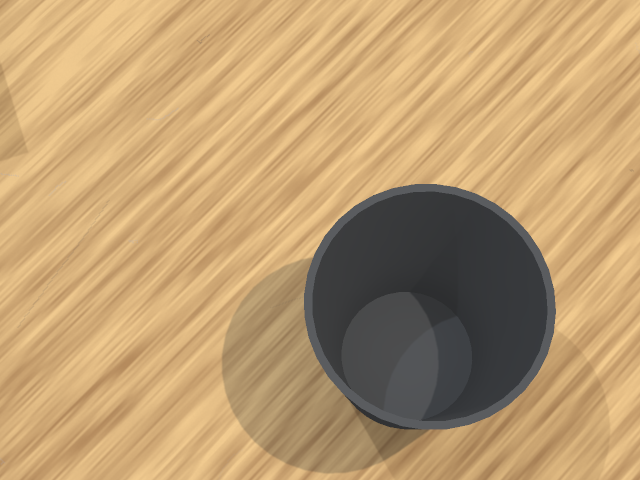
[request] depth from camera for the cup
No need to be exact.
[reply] 542 mm or so.
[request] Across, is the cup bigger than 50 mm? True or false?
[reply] true
